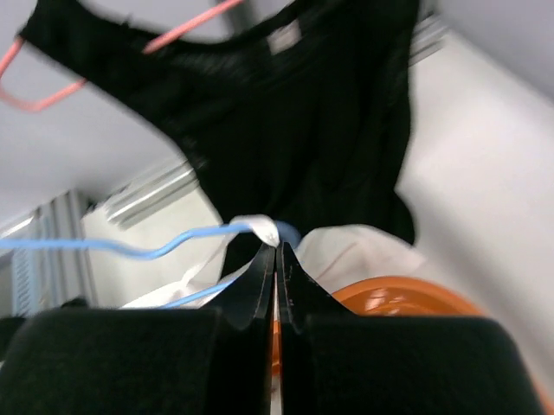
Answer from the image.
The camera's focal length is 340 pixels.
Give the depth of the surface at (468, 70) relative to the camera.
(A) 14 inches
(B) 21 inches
(B)
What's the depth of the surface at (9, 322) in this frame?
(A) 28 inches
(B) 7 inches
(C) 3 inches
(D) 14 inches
(D)
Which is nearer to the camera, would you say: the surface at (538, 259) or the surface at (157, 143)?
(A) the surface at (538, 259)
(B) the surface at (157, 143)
(A)
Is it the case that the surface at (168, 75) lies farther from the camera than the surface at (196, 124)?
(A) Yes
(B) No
(B)
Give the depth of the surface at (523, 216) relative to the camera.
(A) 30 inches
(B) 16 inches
(B)
